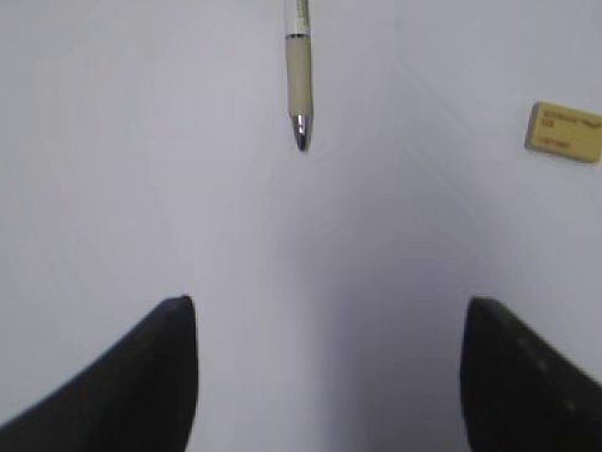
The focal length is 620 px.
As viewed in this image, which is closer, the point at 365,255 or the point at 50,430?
the point at 50,430

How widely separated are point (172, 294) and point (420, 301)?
0.386 ft

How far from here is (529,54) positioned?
289 mm

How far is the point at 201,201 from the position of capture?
0.977ft

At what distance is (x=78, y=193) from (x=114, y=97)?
0.163ft

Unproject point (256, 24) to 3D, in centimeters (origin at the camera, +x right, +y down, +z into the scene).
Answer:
(-2.2, -9.8, 29.5)

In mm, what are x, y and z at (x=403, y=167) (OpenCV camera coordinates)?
(49, -28, 293)

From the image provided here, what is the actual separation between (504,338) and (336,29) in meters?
0.23

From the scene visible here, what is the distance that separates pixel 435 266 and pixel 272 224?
80 millimetres

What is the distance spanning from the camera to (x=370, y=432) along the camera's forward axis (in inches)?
11.67

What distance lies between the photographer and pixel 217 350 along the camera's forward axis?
29.9 centimetres

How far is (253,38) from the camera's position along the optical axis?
295 mm

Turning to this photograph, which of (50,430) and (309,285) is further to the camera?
(309,285)

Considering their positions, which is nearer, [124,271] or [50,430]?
[50,430]

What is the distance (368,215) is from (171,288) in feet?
0.33

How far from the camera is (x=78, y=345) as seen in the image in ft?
0.99

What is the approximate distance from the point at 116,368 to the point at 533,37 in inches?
10.41

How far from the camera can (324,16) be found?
294 millimetres

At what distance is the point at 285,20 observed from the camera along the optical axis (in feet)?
0.96

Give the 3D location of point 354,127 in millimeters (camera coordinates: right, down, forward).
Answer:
(26, -47, 294)

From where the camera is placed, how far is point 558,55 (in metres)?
0.29
